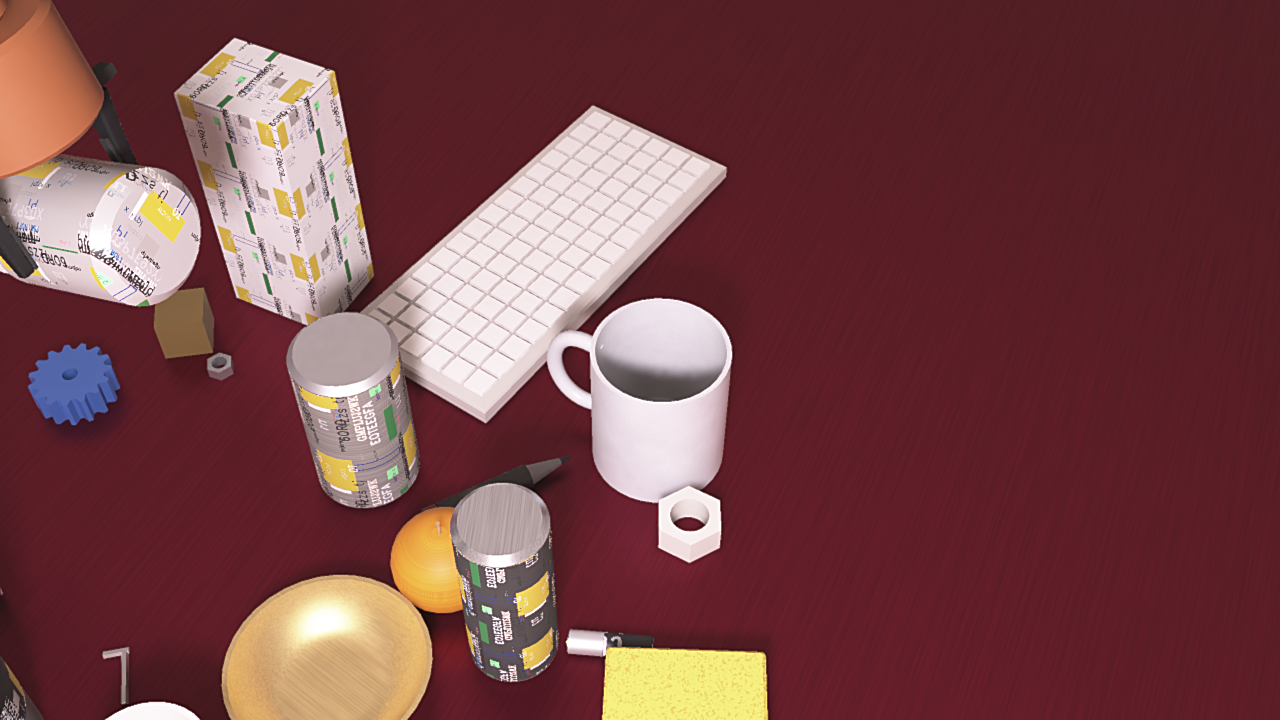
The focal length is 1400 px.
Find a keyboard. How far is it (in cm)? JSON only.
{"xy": [539, 258], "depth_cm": 102.3}
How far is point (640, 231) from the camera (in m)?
1.043
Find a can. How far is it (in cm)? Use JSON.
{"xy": [355, 408], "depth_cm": 81.9}
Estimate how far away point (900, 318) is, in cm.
101.1
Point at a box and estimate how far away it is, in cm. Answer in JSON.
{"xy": [278, 180], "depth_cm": 89.0}
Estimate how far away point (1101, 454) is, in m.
0.934
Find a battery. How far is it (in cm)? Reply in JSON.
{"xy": [603, 641], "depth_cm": 82.4}
